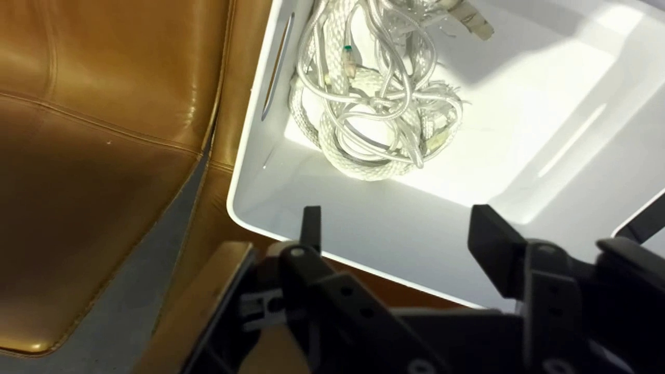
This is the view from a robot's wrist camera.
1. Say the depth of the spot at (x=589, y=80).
approximately 15.5 inches
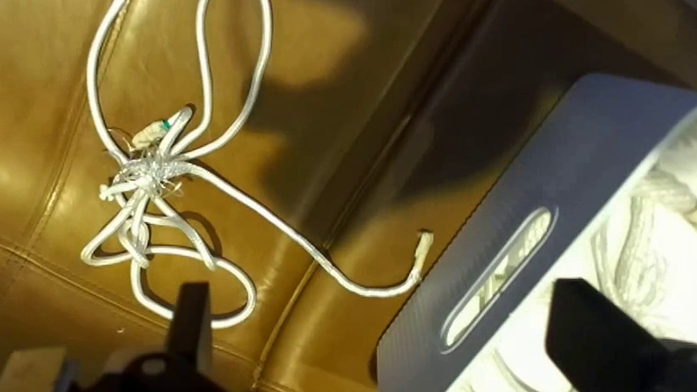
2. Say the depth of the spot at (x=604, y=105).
approximately 15.9 inches
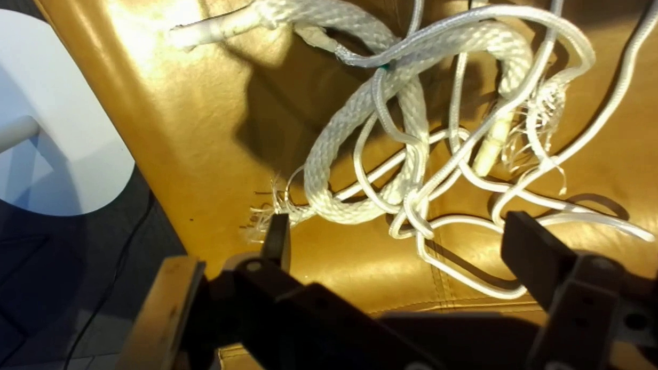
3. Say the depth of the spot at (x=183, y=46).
approximately 10.1 inches
